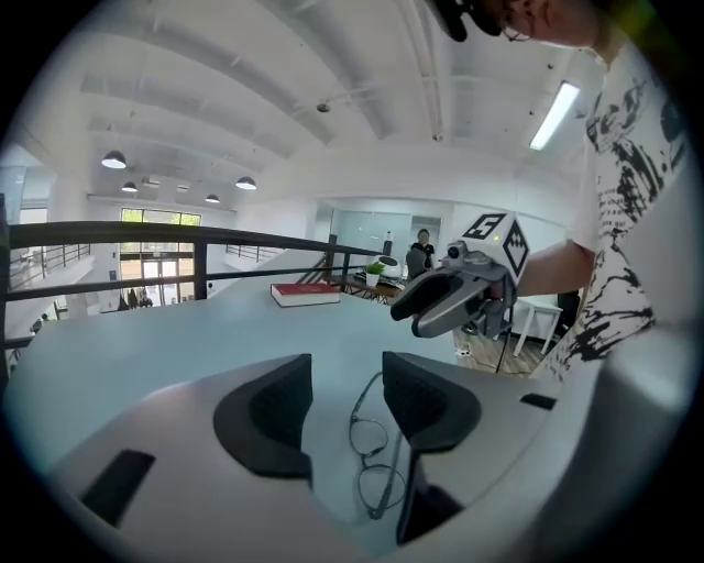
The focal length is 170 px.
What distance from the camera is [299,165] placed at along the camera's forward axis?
4508 millimetres

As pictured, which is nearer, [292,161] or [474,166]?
[474,166]

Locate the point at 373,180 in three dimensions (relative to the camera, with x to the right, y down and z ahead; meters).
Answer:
(0.542, -2.234, 3.544)

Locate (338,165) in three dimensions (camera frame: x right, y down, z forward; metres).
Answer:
(-0.322, -2.955, 3.928)

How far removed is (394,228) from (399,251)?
808mm

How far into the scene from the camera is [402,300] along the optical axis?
0.697 ft

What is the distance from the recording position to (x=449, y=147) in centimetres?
265.2

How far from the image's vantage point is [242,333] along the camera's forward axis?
1.229 ft

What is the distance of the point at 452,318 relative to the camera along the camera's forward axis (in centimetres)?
15.4

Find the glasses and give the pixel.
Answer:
(372, 455)

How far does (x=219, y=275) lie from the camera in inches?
28.75

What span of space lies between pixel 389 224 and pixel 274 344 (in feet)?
18.457

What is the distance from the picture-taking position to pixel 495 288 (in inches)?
6.13

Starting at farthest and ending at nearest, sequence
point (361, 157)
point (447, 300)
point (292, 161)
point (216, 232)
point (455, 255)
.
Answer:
1. point (292, 161)
2. point (361, 157)
3. point (216, 232)
4. point (455, 255)
5. point (447, 300)

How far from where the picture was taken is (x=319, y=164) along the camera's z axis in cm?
419.2

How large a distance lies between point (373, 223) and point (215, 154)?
578.0 cm

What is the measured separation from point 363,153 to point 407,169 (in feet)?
4.114

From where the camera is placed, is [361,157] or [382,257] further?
[361,157]

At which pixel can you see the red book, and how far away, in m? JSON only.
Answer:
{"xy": [306, 293], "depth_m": 0.669}
